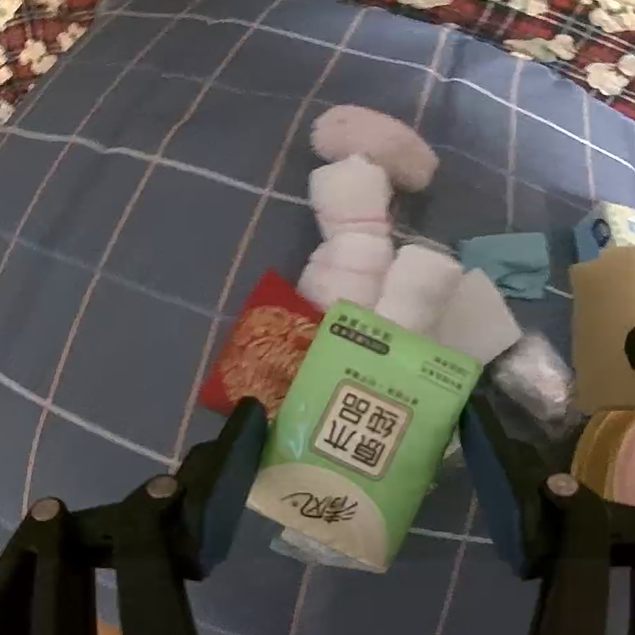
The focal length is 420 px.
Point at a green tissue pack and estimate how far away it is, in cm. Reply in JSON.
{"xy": [360, 434], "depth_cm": 10.6}
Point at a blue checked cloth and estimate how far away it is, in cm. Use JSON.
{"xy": [106, 243], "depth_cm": 23.9}
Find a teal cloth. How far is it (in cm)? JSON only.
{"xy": [512, 259], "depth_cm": 27.4}
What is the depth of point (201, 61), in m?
0.308
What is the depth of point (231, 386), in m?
0.202
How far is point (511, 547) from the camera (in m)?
0.069
